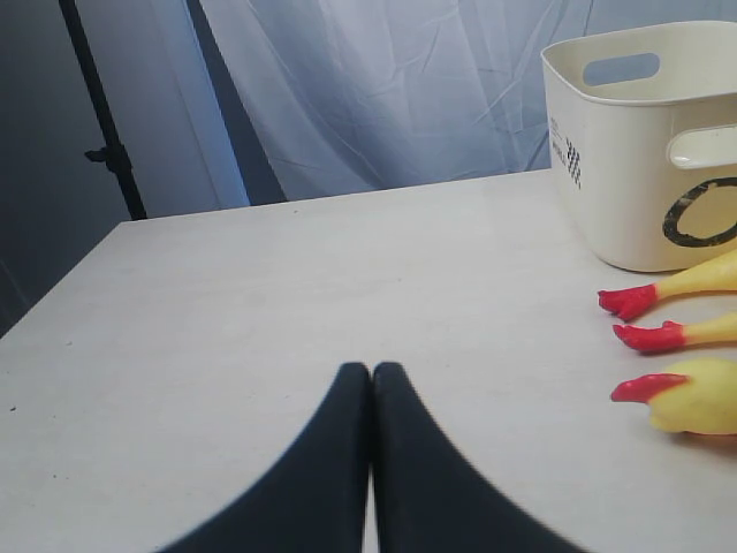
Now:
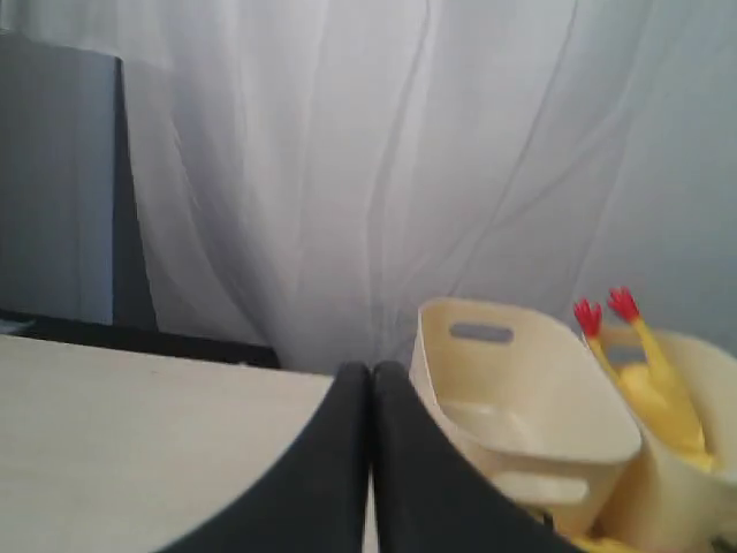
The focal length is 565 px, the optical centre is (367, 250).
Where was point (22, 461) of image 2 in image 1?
[198, 287]
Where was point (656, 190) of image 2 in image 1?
out of view
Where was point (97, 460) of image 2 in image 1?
[262, 273]
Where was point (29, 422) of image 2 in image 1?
[197, 263]
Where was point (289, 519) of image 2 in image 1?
on the gripper
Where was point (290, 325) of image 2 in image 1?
[414, 163]
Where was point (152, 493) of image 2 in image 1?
[318, 283]
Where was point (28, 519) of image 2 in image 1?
[214, 319]
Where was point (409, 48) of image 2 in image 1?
out of view
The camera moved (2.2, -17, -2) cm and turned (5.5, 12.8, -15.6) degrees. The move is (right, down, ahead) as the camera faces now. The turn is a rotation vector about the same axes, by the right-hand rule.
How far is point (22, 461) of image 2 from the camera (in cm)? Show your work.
In image 1: (198, 287)
Lens distortion: small
Corrected for the turn = (198, 287) rotated by (-5.5, -12.8, 15.6) degrees = (35, 277)
Parallax in y = 277 - 461 = -184 px
Pixels from centre = 277 - 250 = 27 px
Depth = (focal length × move down - pixels from centre × move ahead) / parallax = (565 × (-17) - 27 × (-2)) / (-184) = (-9605 - (-54)) / (-184) = -9551 / (-184) = 51.9 cm
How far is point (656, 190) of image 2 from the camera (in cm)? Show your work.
In image 1: out of view, so can't triangulate
Estimated depth ≈ 74.5 cm
